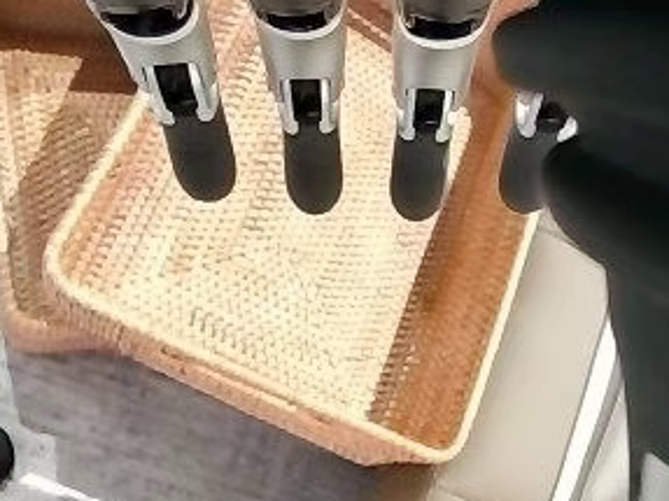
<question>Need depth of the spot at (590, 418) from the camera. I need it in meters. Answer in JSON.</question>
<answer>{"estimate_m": 0.50}</answer>
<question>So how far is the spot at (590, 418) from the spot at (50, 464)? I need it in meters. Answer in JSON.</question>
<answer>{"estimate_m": 0.41}</answer>
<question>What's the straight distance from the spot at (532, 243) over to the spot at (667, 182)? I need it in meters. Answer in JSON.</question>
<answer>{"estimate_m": 0.50}</answer>
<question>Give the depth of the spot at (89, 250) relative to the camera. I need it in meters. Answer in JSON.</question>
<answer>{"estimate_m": 0.49}</answer>
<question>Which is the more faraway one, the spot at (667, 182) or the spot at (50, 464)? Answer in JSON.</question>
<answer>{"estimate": "spot at (50, 464)"}</answer>
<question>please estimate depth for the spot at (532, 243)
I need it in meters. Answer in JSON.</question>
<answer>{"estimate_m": 0.54}</answer>
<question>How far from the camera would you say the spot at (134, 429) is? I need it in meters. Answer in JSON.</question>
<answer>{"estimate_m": 0.58}</answer>
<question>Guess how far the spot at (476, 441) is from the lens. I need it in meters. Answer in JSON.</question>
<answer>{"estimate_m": 0.48}</answer>
